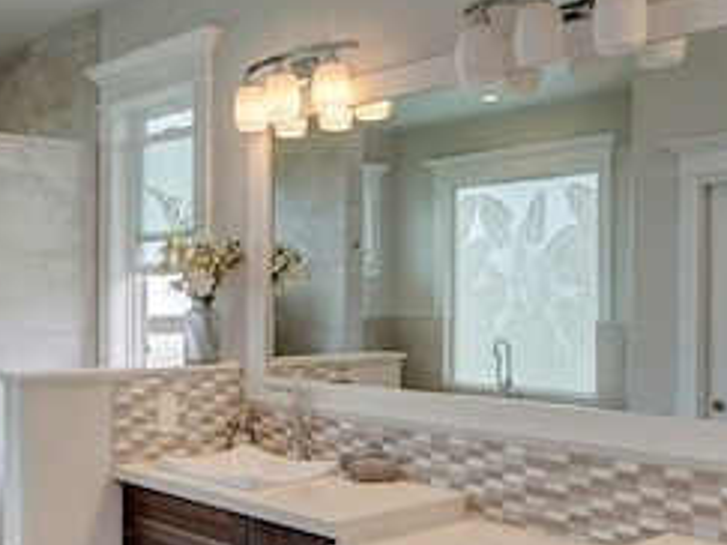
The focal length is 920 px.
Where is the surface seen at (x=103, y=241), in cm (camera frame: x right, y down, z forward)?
(-116, -14, 394)

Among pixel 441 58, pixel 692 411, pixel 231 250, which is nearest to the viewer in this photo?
pixel 692 411

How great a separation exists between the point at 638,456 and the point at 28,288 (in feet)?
8.27

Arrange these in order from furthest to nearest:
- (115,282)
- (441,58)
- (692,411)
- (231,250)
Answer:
(115,282)
(231,250)
(441,58)
(692,411)

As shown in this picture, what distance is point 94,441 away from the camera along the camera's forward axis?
284 centimetres

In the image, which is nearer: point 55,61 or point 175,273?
point 175,273

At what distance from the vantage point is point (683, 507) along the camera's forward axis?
226cm

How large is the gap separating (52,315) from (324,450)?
1504 mm

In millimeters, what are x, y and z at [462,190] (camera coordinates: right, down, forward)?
(262, -232, 2759)

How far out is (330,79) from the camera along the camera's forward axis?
294 cm

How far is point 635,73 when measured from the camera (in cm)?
241

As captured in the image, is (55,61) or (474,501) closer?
(474,501)

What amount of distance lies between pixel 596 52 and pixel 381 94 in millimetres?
705

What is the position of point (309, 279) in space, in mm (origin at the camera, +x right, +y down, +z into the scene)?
(-198, 28, 3140)

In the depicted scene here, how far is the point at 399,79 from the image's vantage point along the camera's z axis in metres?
2.83

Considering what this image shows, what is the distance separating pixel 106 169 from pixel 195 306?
975 millimetres

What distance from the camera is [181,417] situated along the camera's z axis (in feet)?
10.2

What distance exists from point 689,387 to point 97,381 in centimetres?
169

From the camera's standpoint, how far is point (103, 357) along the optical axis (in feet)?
12.8

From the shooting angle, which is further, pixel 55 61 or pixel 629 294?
pixel 55 61

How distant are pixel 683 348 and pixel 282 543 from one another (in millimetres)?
1084

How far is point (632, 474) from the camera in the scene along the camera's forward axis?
7.67 feet

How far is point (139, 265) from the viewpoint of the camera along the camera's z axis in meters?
3.85
